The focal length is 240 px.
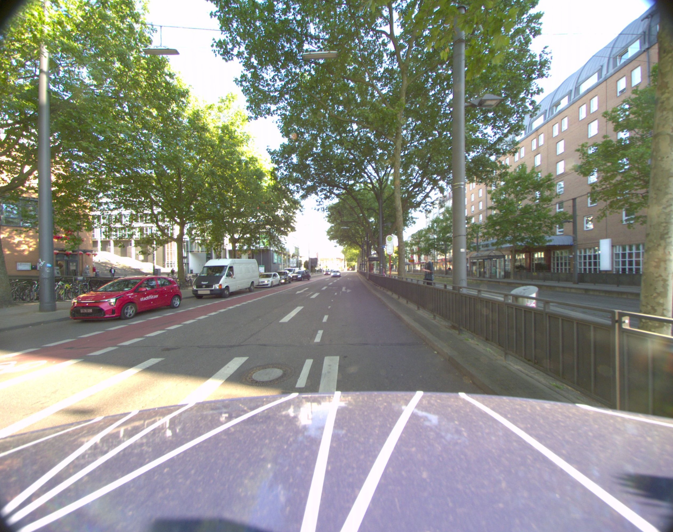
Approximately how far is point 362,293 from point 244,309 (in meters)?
7.80

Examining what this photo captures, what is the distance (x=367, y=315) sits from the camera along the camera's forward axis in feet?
27.8

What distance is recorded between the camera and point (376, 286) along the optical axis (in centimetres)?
1908

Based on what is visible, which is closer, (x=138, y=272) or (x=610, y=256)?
(x=610, y=256)

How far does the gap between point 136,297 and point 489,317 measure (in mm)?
10883

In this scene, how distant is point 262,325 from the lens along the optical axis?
7506 mm

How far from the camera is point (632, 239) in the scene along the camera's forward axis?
24.8 metres

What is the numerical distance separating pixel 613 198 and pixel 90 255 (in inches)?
2041

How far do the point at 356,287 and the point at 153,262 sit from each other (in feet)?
209

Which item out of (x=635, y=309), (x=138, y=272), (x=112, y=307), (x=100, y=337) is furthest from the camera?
(x=138, y=272)

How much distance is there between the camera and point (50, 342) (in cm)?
628

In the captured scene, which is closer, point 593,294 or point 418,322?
point 418,322

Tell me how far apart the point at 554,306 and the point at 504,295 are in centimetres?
446

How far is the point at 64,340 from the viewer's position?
6481mm

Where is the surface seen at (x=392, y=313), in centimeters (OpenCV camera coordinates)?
(192, 162, 829)

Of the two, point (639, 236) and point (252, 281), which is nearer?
point (252, 281)

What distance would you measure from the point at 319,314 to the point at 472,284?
19631mm

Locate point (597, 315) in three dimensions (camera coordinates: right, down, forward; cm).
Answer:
(897, 171, 825)

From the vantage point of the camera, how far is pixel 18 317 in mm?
8879

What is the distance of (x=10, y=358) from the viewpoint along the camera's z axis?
5.16 m

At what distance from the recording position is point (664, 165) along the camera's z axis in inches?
82.3

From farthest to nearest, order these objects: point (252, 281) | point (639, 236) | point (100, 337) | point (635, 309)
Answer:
point (639, 236) > point (252, 281) > point (635, 309) > point (100, 337)

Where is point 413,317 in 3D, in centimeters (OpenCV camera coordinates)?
(234, 157, 736)
